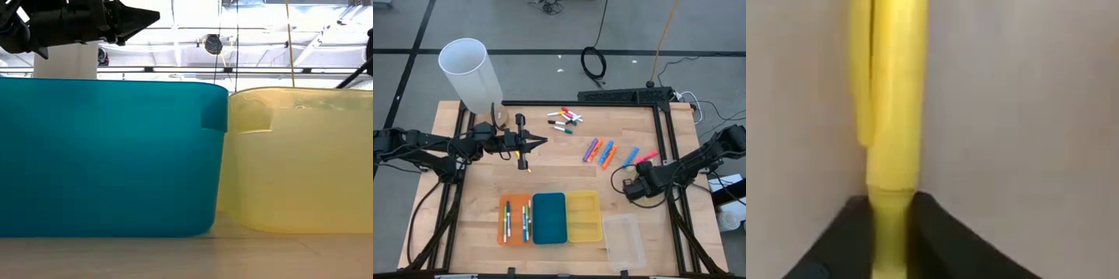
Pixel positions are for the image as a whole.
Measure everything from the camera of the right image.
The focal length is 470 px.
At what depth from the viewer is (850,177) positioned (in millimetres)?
105

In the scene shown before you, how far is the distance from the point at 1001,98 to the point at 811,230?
2.10 inches

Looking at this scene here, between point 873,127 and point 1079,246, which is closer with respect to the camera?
point 873,127

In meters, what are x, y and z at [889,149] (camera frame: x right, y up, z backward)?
(-0.010, -0.002, -0.100)

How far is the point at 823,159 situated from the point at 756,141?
0.60 inches

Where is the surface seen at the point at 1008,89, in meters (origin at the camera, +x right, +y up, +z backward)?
(0.017, 0.011, -0.112)

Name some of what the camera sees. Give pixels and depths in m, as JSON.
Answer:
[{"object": "thin yellow marker", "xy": [899, 61], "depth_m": 0.097}]

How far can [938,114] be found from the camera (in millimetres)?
108

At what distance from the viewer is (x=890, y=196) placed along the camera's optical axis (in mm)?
101

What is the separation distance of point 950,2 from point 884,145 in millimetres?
35

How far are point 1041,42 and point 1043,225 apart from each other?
0.043 meters

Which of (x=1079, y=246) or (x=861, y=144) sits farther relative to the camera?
(x=1079, y=246)

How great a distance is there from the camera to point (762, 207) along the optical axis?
100mm

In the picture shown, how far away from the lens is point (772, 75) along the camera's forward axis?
97mm

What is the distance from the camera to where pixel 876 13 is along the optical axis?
0.097m

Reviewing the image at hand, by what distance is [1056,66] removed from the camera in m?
0.115

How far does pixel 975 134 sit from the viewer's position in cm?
11.2
